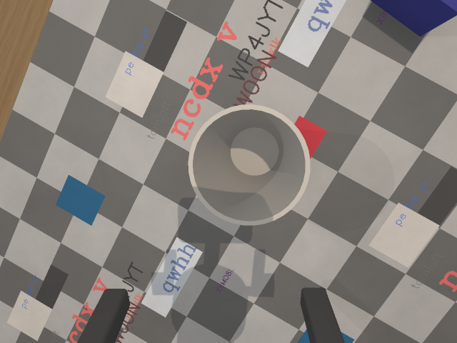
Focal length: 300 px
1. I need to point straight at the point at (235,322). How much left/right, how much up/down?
Right 1.1 cm; down 18.0 cm.
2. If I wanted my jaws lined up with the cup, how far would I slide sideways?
Right 2.4 cm.
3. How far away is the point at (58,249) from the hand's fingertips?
Approx. 28.4 cm.
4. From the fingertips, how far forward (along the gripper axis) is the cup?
Approx. 17.4 cm.
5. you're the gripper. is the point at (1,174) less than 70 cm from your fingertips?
Yes.
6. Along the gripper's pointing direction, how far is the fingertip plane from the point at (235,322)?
Approx. 13.3 cm.
